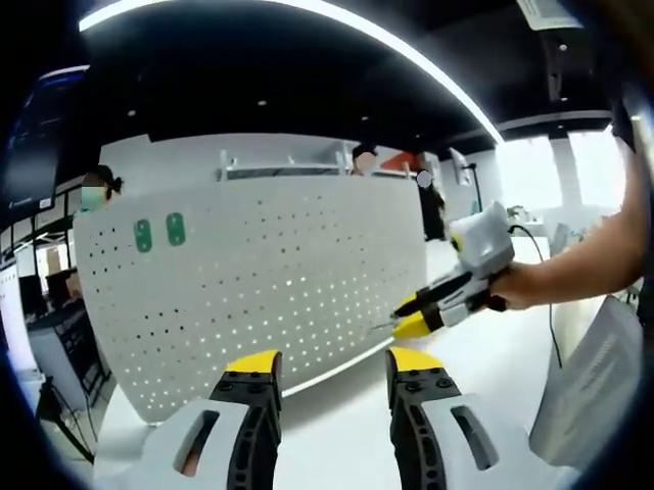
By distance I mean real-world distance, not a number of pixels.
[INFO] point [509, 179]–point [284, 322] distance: 5.63 m
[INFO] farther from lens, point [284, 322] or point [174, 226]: point [284, 322]
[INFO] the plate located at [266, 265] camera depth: 0.31 m
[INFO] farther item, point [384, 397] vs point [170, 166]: point [170, 166]
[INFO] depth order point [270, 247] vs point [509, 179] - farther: point [509, 179]
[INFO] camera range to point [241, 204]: 0.29 m
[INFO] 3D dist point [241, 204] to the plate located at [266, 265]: 0.10 m
